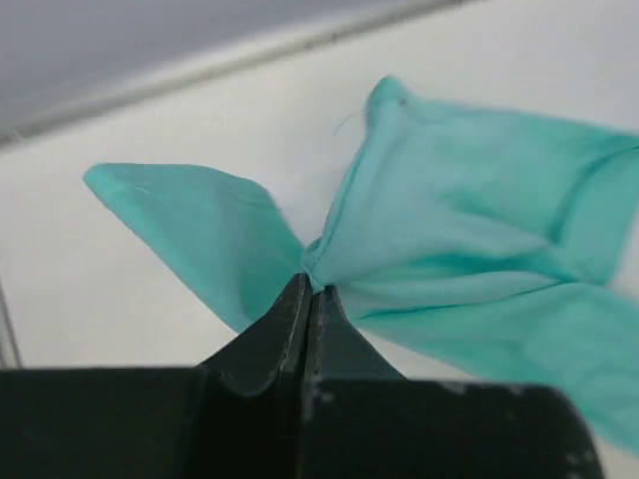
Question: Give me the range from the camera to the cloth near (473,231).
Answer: 39.8 cm.

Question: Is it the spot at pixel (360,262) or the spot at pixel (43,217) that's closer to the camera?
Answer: The spot at pixel (360,262).

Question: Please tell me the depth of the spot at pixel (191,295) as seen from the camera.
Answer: 43.9 cm.

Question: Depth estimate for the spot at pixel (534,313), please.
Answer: 39.0 cm.

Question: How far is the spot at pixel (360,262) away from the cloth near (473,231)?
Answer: 10.4 cm.

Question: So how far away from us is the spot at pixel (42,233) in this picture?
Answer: 44.7 cm.

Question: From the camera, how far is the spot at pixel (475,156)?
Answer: 41.8 cm.

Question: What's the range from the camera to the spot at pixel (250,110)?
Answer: 44.9 cm.

